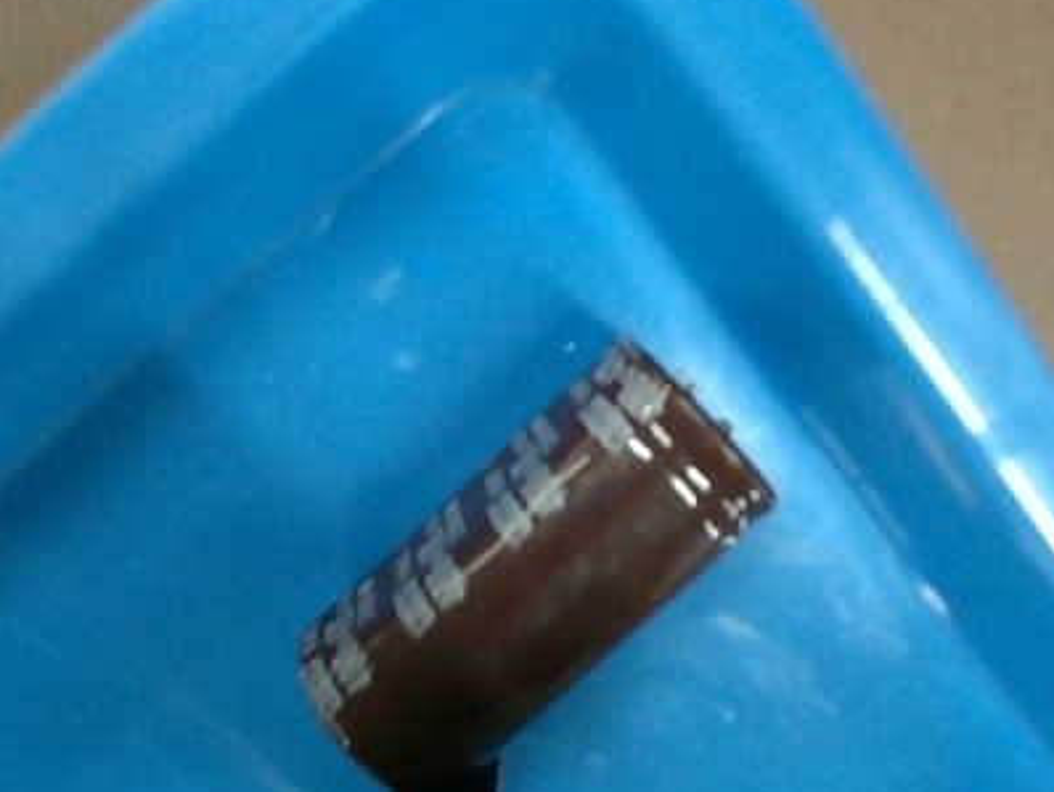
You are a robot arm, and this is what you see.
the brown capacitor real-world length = 6.0 cm
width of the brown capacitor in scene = 2.6 cm
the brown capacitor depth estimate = 11.9 cm
